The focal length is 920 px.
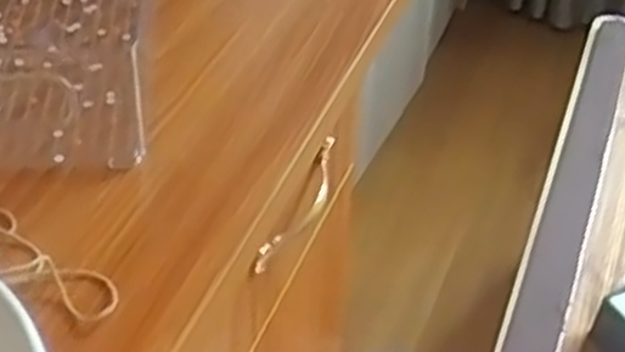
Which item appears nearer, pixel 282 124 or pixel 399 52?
pixel 282 124

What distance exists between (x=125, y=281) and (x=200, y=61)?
0.645 feet

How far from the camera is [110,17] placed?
0.590m

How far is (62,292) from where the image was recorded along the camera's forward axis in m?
0.419

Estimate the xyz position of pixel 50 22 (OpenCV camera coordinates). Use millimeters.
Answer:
(-170, -99, 587)

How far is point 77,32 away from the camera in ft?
1.914

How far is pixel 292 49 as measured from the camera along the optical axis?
2.062 feet

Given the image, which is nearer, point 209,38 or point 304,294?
point 209,38

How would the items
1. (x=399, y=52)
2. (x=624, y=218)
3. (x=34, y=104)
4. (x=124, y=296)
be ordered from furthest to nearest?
1. (x=399, y=52)
2. (x=624, y=218)
3. (x=34, y=104)
4. (x=124, y=296)

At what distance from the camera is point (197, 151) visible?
52.3 centimetres

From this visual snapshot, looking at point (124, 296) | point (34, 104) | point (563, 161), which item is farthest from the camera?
point (563, 161)

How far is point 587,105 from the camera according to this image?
1176 millimetres

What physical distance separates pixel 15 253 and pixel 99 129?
0.092 metres

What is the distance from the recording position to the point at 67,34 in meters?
0.579

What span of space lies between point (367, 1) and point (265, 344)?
414mm

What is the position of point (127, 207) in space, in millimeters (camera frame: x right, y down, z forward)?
(-96, 16, 473)

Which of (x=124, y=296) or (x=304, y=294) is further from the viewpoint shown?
(x=304, y=294)

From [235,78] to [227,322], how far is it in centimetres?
15.3

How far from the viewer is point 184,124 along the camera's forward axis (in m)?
0.534

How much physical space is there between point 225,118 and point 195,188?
0.079m

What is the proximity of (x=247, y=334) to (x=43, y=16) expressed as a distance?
9.66 inches

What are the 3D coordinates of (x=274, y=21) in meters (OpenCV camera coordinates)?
(-0.027, -0.107, 0.634)

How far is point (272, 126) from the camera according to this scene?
1.924ft
